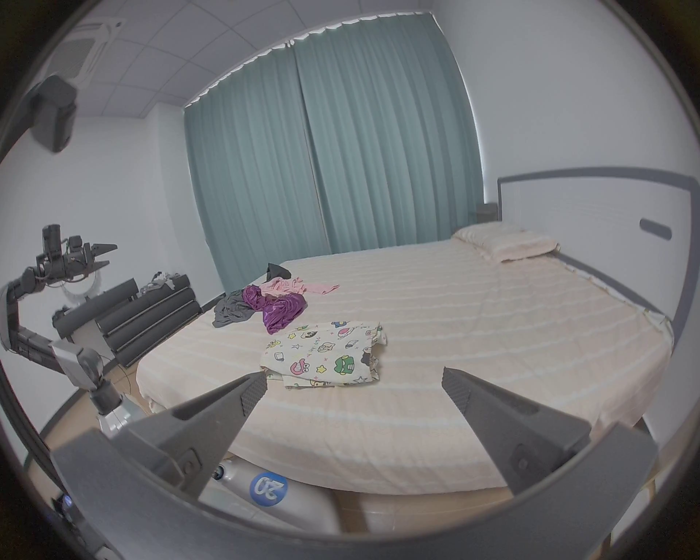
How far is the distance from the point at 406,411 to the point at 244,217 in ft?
7.793

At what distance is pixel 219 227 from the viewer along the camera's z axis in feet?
6.871

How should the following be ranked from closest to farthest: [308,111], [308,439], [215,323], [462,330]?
1. [308,439]
2. [462,330]
3. [215,323]
4. [308,111]

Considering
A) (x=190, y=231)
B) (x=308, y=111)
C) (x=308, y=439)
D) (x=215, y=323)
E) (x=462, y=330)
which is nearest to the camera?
(x=308, y=439)

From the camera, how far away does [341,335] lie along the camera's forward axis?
485 millimetres

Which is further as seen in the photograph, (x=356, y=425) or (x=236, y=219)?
(x=236, y=219)

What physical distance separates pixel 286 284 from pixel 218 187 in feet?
6.488

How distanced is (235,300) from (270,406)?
61.8 cm

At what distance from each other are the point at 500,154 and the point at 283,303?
5.867 ft

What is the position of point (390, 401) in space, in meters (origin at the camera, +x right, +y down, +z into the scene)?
(0.076, 0.228, 0.316)

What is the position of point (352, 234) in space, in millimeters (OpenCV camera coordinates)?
(20, -453, 1845)

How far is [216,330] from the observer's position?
2.315ft

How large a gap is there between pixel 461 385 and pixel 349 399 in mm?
327

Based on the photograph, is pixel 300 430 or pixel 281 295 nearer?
pixel 300 430

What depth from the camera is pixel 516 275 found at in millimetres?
632

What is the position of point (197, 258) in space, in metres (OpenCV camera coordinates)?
(-1.968, -0.288, 2.016)

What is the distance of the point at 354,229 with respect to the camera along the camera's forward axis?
1817 mm

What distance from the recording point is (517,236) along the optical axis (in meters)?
0.794

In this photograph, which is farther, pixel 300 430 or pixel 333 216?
pixel 333 216

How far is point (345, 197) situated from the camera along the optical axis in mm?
1713

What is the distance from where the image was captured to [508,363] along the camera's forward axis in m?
0.309

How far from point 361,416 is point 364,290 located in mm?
555

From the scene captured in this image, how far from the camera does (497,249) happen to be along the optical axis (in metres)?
0.790
